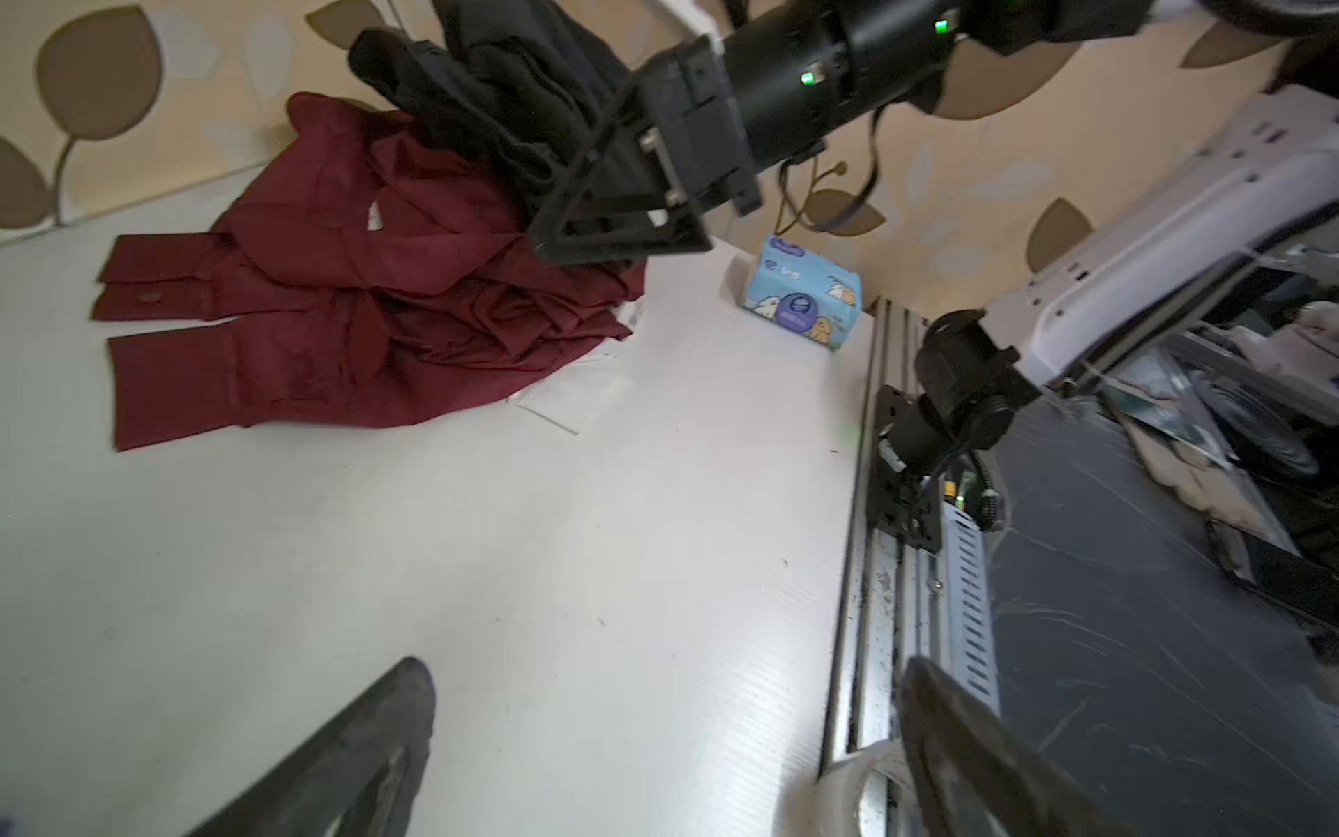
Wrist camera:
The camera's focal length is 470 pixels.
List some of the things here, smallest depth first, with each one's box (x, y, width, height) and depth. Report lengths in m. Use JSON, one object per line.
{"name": "white tape roll", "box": [815, 737, 100, 100], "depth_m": 0.253}
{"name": "dark red shirt", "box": [93, 93, 551, 357], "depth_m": 0.369}
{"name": "black cloth", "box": [349, 0, 296, 216], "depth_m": 0.388}
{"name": "blue tissue pack", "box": [741, 236, 120, 114], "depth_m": 0.541}

